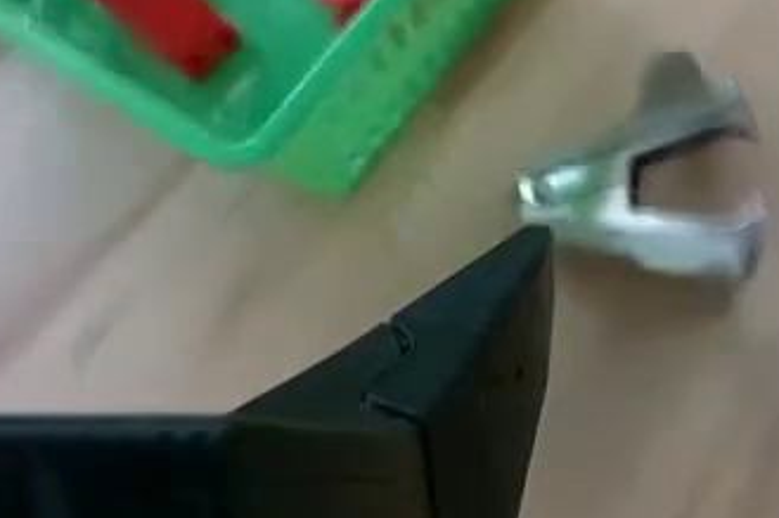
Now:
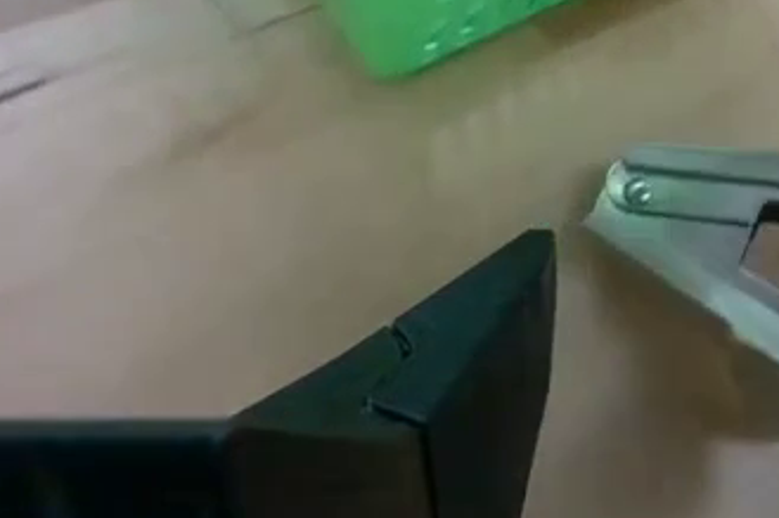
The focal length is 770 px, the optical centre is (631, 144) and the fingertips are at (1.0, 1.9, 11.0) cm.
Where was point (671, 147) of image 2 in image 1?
[559, 145]
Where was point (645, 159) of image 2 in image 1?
[541, 165]
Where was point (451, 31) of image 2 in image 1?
[363, 145]
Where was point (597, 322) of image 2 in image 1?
[562, 295]
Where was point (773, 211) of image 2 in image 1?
[643, 161]
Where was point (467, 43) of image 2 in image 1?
[384, 143]
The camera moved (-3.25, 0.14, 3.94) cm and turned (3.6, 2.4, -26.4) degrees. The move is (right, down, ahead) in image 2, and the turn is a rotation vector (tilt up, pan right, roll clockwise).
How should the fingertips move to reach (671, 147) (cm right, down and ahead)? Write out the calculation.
Match in image 1: (559, 145)
Lens distortion: small
With the camera's turn undone = (559, 145) rotated by (-3.6, -2.4, 26.4) degrees = (524, 152)
Parallax in x = 524 - 671 = -147 px
Pixels from centre = 524 - 631 = -107 px
Depth = (focal length × move right - pixels from centre × move ahead) / parallax = (770 × (-3.25) - (-107) × 3.94) / (-147) = (-2502.5 - (-421.58)) / (-147) = -2080.92 / (-147) = 14.2 cm
Right of the camera = (x - centre x) × depth / focal length = (671 - 631) × 14.2 / 770 = 0.7 cm
Down from the camera = (y - centre y) × depth / focal length = (147 - 144) × 14.2 / 770 = 0.1 cm
Offset = (right, down, depth) - fingertips = (0.7, 0.1, 14.2) - (1.0, 1.9, 11.0) = (-0.3, -1.8, 3.2) cm
Would the fingertips close on that exact spot? no
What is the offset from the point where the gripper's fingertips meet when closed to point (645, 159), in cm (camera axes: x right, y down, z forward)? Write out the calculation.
Match in image 1: (541, 165)
Lens distortion: small
With the camera's turn undone = (541, 165) rotated by (-3.6, -2.4, 26.4) degrees = (498, 162)
Parallax in x = 498 - 645 = -147 px
Pixels from centre = 498 - 631 = -133 px
Depth = (focal length × move right - pixels from centre × move ahead) / parallax = (770 × (-3.25) - (-133) × 3.94) / (-147) = (-2502.5 - (-524.02)) / (-147) = -1978.48 / (-147) = 13.5 cm
Right of the camera = (x - centre x) × depth / focal length = (645 - 631) × 13.5 / 770 = 0.2 cm
Down from the camera = (y - centre y) × depth / focal length = (159 - 144) × 13.5 / 770 = 0.3 cm
Offset = (right, down, depth) - fingertips = (0.2, 0.3, 13.5) - (1.0, 1.9, 11.0) = (-0.8, -1.6, 2.5) cm
Would the fingertips close on that exact spot? no
